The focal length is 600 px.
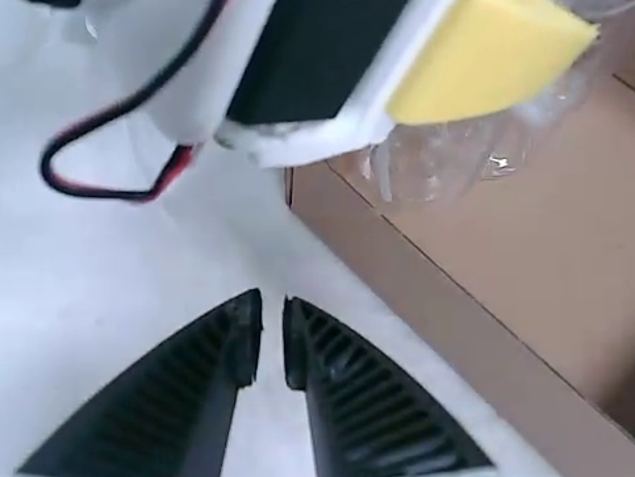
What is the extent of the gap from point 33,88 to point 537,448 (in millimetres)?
245

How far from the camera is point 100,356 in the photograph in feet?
0.663

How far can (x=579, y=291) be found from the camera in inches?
9.18

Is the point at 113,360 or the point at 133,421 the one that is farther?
the point at 113,360

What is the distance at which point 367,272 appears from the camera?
0.714 ft

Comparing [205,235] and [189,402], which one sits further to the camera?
[205,235]

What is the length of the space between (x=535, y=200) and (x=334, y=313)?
9.8 centimetres

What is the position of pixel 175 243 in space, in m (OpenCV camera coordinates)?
(-0.055, 0.002, 0.229)

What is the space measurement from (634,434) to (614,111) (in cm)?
14.1

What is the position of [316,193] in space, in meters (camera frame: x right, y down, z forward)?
(0.000, -0.015, 0.203)

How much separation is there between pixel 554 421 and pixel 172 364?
0.124 meters

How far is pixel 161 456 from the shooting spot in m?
0.082

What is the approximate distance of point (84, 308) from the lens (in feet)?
0.695

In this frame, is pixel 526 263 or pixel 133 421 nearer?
pixel 133 421

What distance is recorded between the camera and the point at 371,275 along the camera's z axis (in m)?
0.216

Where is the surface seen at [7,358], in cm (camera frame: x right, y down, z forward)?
(-10.6, 4.1, 20.0)

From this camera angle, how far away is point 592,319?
22.8cm

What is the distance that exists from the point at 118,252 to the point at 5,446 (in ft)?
0.248

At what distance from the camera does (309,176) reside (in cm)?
19.6

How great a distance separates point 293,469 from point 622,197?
0.567ft

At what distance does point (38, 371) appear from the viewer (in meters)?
0.198
